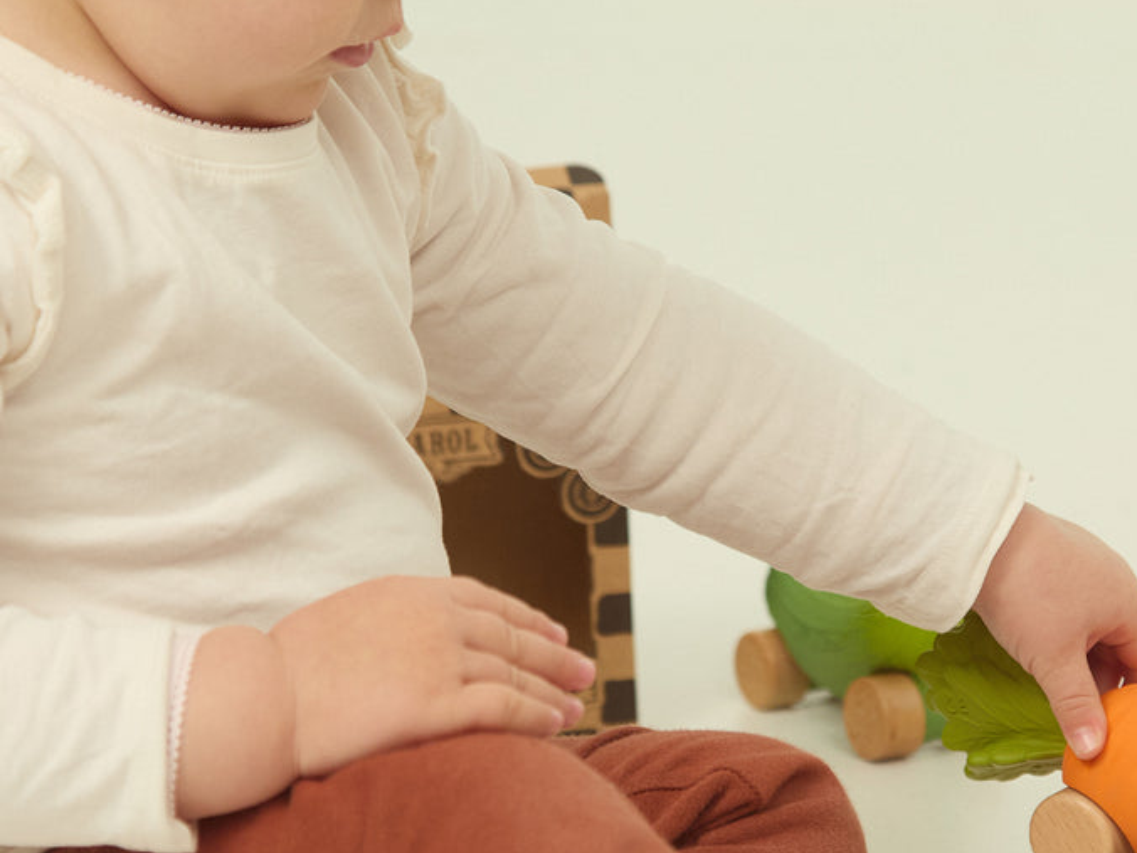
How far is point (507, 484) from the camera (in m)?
1.381
